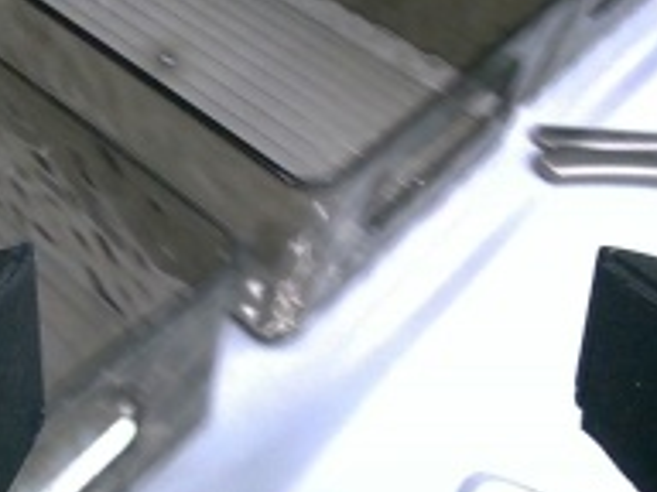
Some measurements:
distance camera to the spot at pixel (162, 97):
7.6 inches
camera range to the spot at pixel (364, 223):
9.0 inches
farther from lens, the spot at pixel (32, 216) or the spot at pixel (172, 1):
The spot at pixel (172, 1)
closest to lens, the spot at pixel (456, 391) or the spot at pixel (306, 63):
The spot at pixel (456, 391)
